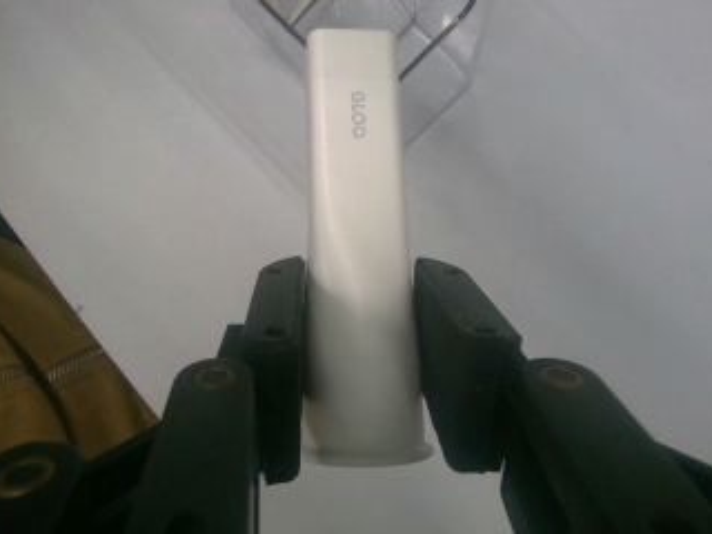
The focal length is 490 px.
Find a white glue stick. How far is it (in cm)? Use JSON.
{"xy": [363, 390], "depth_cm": 8.8}
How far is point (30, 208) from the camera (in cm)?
28.4
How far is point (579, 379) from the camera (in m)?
0.067
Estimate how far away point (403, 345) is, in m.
0.091
